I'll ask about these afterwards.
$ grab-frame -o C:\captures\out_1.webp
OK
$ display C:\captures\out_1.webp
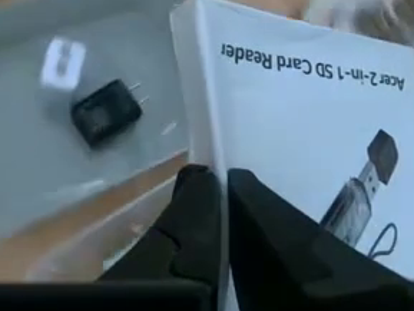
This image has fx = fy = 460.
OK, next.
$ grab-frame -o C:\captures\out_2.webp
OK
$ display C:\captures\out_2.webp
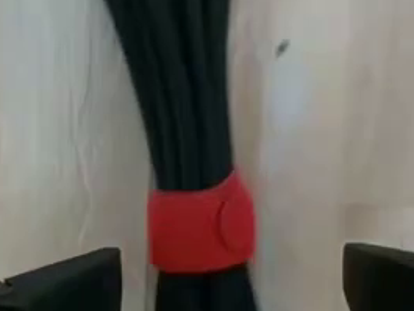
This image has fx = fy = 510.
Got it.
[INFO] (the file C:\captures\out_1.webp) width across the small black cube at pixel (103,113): 4.6 cm.
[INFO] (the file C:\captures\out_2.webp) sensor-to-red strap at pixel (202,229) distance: 10.8 cm.
